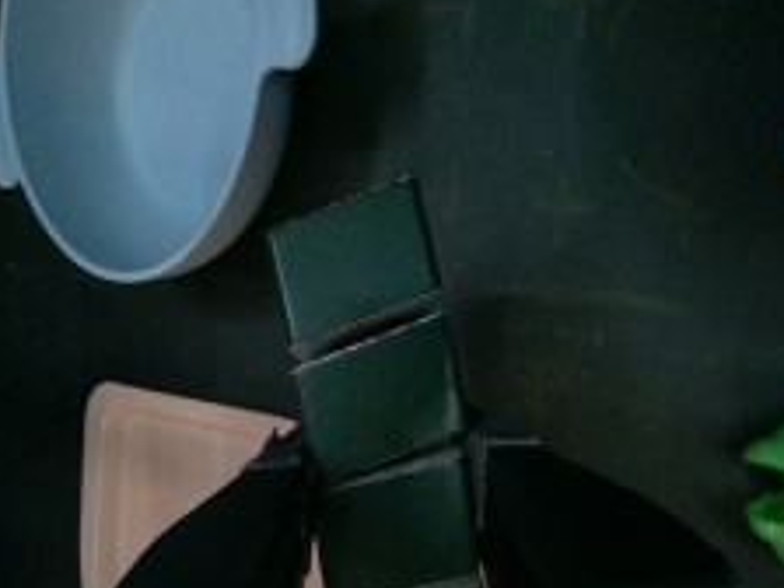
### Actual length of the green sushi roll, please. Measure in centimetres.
3.3

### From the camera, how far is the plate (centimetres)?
24.2

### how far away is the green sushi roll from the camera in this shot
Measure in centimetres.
12.0

